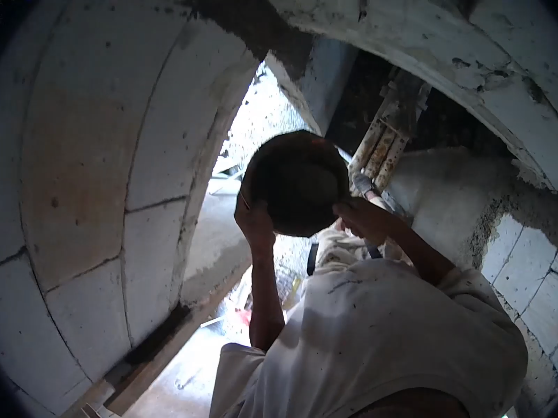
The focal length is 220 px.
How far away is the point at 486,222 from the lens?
1.893ft

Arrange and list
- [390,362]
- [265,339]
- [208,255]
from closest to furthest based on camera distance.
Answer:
[390,362] < [265,339] < [208,255]

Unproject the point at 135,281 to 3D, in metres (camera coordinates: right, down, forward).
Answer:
(-0.343, 0.167, 0.404)

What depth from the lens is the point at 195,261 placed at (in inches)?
40.50

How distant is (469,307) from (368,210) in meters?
0.274

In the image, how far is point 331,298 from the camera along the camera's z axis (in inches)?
13.18

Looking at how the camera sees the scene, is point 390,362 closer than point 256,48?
Yes

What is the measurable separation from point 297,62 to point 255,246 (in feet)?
2.134

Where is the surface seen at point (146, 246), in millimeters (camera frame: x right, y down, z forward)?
(-302, 84, 415)

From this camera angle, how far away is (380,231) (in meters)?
0.392

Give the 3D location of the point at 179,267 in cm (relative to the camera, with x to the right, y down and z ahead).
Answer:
(-32.0, 18.4, 61.2)

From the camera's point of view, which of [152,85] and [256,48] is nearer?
[152,85]

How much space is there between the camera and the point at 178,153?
390mm

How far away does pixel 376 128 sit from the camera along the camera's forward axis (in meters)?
1.232

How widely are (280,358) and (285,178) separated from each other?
0.331 metres

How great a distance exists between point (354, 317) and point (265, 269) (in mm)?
180

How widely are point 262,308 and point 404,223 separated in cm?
31.4

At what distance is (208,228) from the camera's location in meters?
1.404

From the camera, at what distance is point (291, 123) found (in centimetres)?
292.1

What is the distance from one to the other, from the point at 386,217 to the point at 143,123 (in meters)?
0.463

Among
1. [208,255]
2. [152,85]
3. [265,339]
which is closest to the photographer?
[152,85]

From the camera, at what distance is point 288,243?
10.137 ft
